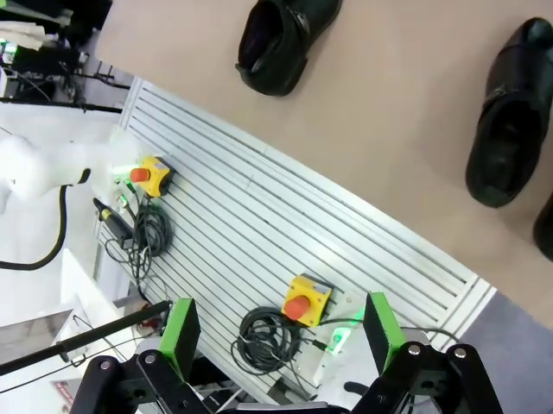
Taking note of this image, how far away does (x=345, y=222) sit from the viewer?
0.579m

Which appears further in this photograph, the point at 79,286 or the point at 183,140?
the point at 79,286

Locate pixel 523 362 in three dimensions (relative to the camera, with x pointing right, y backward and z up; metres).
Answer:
(1.127, -0.982, -0.680)

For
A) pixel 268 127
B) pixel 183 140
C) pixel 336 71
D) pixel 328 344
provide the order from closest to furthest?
1. pixel 336 71
2. pixel 268 127
3. pixel 328 344
4. pixel 183 140

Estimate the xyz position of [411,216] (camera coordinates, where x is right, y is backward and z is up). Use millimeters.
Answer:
(183, -395, -3)

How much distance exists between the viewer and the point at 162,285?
2.782 feet

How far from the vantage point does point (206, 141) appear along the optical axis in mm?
716

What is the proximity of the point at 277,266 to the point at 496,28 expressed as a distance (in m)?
0.594

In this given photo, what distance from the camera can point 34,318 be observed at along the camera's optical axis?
626 mm

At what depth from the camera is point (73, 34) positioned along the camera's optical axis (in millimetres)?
2334

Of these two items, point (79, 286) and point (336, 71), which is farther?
point (79, 286)

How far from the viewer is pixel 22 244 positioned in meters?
1.559

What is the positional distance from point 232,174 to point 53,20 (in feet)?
5.169

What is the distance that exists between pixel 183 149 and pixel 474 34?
0.671 meters

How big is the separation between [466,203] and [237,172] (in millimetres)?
472

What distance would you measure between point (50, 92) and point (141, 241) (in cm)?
311.0

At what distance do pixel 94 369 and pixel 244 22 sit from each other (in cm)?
55.4

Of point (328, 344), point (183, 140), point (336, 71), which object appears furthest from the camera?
point (183, 140)

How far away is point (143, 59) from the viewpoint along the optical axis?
0.613 metres

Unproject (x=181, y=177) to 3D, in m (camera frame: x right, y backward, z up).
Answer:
(-0.236, -0.766, 0.092)

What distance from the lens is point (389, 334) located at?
0.340 ft

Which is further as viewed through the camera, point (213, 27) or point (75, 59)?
point (75, 59)

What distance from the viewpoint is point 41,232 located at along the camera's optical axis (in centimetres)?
170.1
